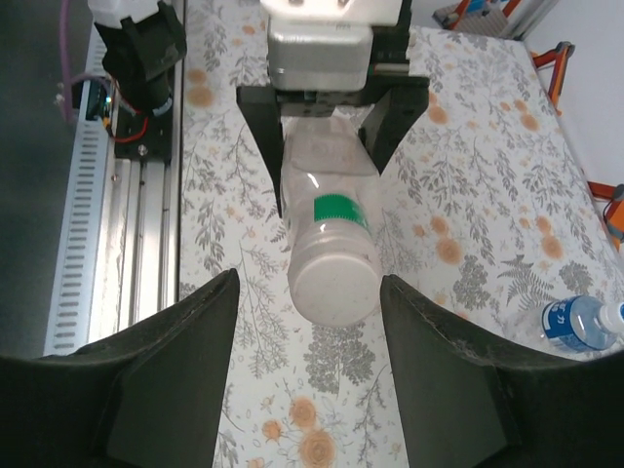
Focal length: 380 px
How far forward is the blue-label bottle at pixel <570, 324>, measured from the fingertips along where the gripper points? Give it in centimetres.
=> 12.1 centimetres.
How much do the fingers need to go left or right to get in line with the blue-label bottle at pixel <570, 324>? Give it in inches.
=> Right by 11.6 inches.
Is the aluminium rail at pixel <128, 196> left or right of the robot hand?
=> Left.
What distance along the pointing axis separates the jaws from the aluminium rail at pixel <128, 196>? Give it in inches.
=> 10.5 inches.
